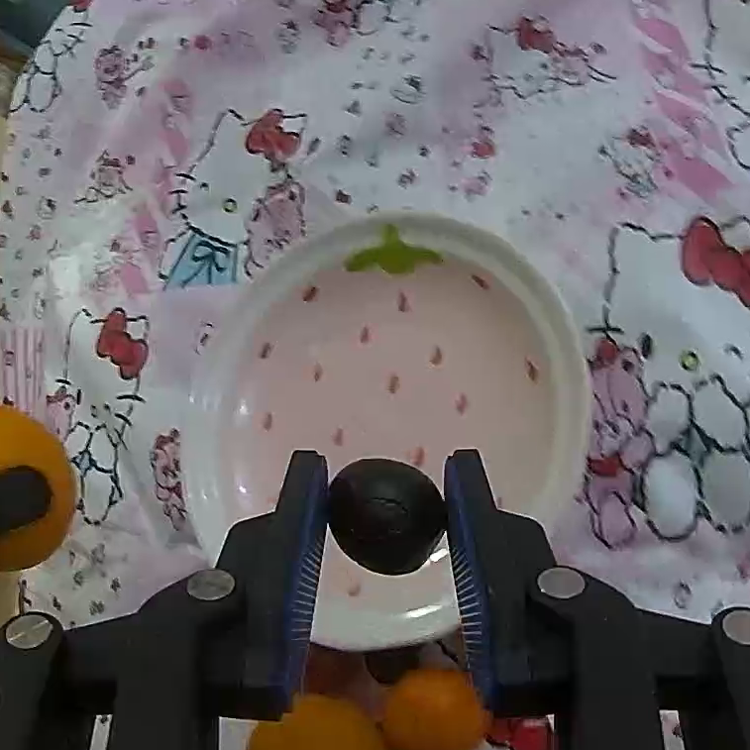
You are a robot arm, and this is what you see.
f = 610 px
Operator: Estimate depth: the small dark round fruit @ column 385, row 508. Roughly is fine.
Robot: I'd say 0.11 m.
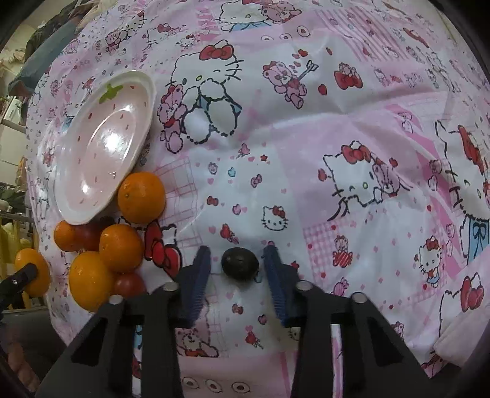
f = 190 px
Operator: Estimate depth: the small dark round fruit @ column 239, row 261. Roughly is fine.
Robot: I'd say 0.11 m.
